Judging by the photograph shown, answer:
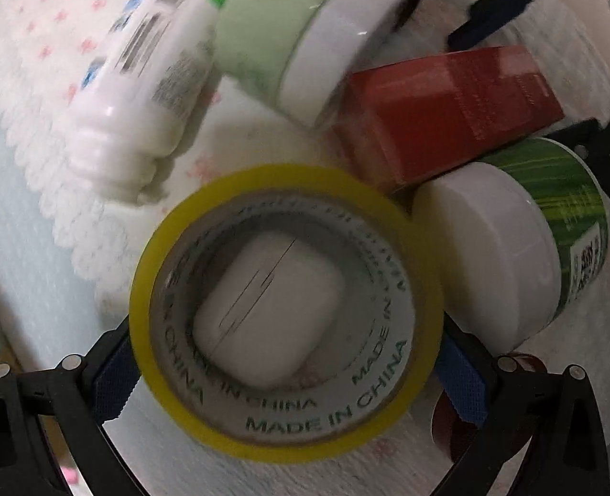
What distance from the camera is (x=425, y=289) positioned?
8.1 cm

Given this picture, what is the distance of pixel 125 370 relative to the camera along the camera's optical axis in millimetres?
77

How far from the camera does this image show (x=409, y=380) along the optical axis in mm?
78

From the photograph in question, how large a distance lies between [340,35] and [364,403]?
0.11 m

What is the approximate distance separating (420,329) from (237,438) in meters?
0.06

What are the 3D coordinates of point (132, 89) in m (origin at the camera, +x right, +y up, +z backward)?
(-0.054, 0.049, -0.072)

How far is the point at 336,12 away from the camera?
0.06 metres

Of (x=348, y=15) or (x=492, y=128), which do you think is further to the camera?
(x=492, y=128)

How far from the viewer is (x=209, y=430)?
7.3 cm

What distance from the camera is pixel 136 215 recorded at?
0.347ft

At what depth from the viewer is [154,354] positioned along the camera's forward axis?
0.07 metres

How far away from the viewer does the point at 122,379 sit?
0.245ft

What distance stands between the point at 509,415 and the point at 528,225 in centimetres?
5.3

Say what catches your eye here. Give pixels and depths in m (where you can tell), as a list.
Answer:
- white pill bottle (143,73)
- white earbud case (267,303)
- red cap (449,422)
- yellow tape roll (176,231): 0.074 m
- green-labelled jar (525,250): 0.068 m
- pale green jar (291,20)

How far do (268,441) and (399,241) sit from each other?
0.07m

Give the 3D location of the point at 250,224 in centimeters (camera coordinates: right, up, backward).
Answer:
(-1.8, 0.8, -9.7)
